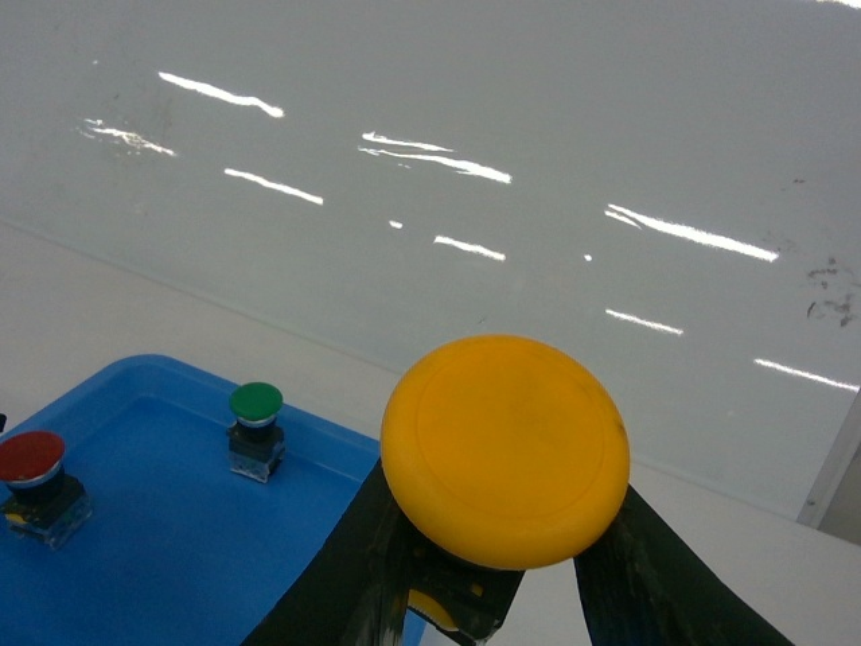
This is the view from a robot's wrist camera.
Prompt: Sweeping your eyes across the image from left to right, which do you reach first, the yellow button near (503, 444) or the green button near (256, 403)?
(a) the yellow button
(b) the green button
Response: b

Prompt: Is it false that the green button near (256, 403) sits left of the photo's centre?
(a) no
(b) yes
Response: a

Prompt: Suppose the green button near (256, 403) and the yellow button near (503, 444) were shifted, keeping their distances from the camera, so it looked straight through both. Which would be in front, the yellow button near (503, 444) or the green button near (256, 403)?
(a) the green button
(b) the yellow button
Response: b

